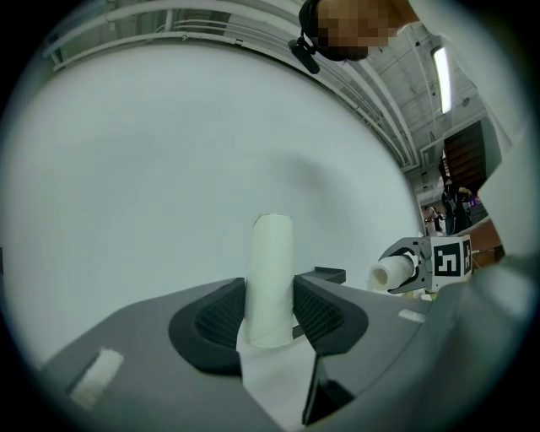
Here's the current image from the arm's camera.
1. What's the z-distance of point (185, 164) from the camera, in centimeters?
Around 22.0 centimeters.
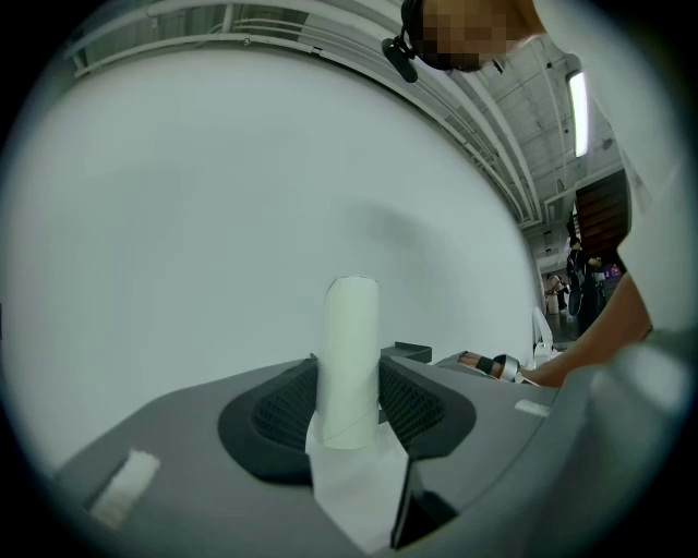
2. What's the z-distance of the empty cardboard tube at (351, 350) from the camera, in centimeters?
Around 10.4 centimeters.
